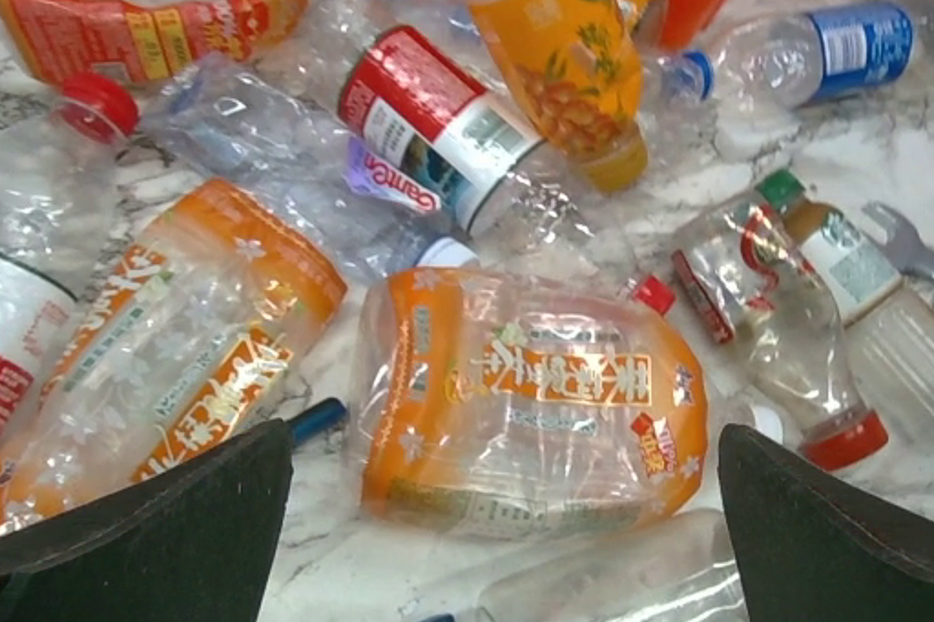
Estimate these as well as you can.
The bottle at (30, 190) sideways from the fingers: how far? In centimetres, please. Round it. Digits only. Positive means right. -20
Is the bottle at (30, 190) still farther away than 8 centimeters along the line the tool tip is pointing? yes
